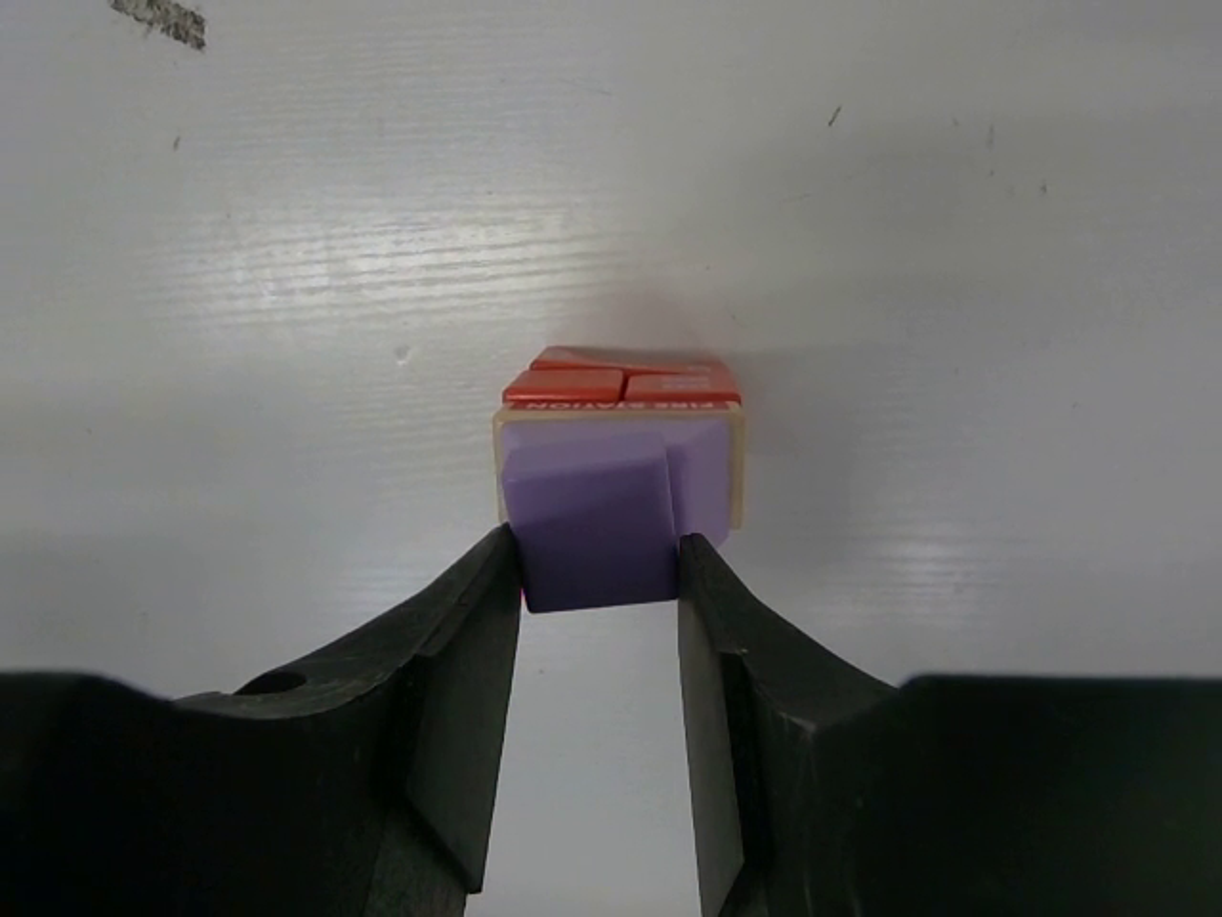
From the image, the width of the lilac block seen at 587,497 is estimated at 3.1 cm.
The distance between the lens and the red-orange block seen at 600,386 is 19.5 cm.
